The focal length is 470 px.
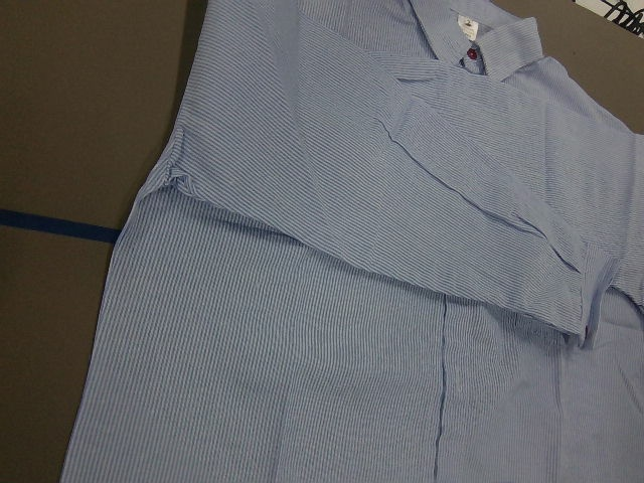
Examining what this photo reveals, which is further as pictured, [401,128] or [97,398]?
[401,128]

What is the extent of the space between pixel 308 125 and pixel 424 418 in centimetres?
25.8

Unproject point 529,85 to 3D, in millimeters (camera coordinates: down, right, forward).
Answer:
(-177, 231, 521)

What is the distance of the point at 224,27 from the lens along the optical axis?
361mm

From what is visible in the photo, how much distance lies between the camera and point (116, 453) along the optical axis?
11.19 inches

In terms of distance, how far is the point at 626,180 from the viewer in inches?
21.67

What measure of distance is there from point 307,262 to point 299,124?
116 millimetres

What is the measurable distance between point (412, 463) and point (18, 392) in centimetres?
27.5

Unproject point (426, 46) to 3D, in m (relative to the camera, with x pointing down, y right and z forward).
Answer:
(-0.198, 0.104, 0.468)

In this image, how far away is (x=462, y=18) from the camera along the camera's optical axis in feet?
1.63

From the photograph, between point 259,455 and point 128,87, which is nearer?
point 259,455

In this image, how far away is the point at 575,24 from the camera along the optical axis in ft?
1.92

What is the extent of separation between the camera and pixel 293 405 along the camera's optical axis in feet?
1.09

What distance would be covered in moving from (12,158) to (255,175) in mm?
157

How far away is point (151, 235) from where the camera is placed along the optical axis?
0.32 metres

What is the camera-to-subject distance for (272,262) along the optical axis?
1.157ft

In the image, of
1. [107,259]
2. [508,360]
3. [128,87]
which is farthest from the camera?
[508,360]

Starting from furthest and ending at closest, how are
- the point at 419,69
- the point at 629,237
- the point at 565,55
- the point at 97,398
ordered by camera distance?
the point at 565,55, the point at 629,237, the point at 419,69, the point at 97,398

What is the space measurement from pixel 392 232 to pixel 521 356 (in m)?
0.17

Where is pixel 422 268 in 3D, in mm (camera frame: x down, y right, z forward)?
(20, 85, 399)

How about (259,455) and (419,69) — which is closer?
(259,455)

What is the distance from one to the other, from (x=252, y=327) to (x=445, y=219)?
7.92 inches

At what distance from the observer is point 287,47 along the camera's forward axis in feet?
1.29
